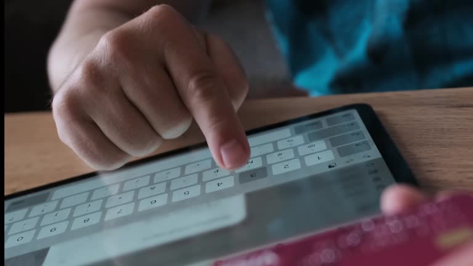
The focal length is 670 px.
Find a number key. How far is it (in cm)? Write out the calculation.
Position in the image: (53, 229)
Edge pixels: (37, 237), (68, 223)
Apparent size = √((68 - 37)² + (237 - 223)²) = 34 px
Real size ≈ 1.5 cm
Depth = focal length × real size / apparent size = 670 × 1.5 / 34 = 29.6 cm
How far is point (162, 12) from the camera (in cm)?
30.5
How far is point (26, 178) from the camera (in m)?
0.343
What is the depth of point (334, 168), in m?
0.280
